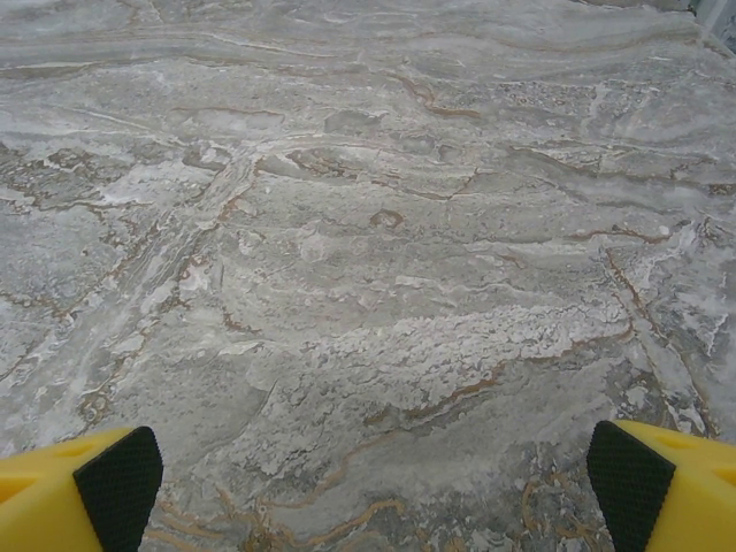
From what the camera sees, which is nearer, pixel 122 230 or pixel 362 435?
pixel 362 435

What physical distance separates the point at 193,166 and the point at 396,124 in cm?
11.1

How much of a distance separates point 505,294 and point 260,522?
4.71 inches

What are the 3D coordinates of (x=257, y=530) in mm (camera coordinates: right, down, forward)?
(-34, 76, 133)

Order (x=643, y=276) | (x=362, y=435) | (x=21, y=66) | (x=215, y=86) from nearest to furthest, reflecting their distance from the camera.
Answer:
(x=362, y=435)
(x=643, y=276)
(x=215, y=86)
(x=21, y=66)

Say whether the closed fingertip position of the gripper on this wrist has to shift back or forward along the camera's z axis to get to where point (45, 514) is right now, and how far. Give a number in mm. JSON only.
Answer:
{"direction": "back", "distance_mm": 30}

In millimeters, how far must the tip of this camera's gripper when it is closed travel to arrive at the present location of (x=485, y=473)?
65

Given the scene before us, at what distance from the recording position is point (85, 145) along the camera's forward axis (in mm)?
246

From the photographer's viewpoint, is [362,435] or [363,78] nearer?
[362,435]

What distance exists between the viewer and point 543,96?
264 millimetres

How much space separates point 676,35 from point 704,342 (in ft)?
0.823

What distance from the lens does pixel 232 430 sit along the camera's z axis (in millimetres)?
151

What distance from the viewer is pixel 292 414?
0.505 feet

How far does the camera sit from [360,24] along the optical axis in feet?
1.061

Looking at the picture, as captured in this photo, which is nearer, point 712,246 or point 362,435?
point 362,435

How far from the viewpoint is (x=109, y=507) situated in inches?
3.06

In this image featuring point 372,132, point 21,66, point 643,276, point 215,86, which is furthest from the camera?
point 21,66

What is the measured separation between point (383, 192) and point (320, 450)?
0.123m

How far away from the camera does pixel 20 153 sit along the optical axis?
243 millimetres

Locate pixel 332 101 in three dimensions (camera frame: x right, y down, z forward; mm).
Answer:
(-22, -103, 265)

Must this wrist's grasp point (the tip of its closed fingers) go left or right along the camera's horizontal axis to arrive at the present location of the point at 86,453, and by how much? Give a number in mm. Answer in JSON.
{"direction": "left", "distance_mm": 51}

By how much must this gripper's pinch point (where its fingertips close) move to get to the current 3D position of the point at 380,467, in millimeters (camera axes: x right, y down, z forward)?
(2, 26, 50)

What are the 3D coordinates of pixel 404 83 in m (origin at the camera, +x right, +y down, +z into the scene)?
(0.021, -0.119, 0.275)

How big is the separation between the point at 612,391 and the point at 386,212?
117 millimetres

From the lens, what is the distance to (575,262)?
19.0 cm

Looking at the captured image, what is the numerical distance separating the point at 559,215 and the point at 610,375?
0.258 ft

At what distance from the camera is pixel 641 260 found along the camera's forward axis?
0.623 feet
